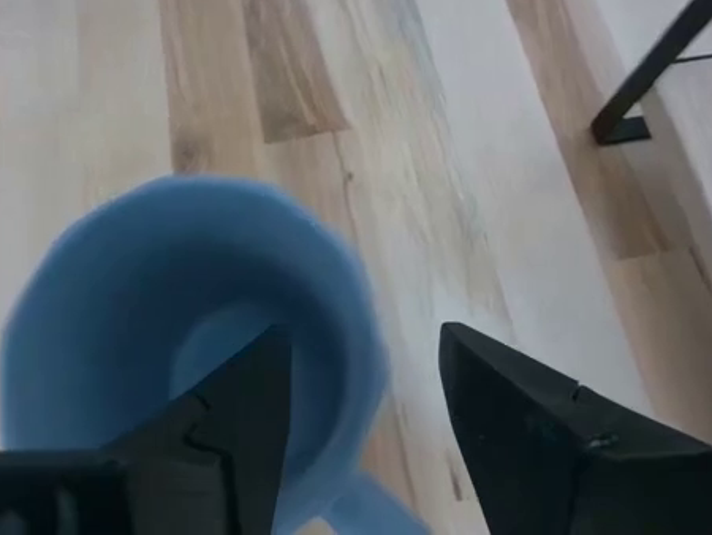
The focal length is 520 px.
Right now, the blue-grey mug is 70 mm from the gripper tips.
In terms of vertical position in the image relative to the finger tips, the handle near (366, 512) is further down.
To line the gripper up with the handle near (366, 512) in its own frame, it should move 7 mm to the right and 101 mm down.
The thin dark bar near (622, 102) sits 168 mm from the gripper's fingertips.
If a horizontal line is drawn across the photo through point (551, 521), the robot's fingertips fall above it.
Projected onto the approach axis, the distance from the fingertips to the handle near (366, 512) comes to 48 mm.
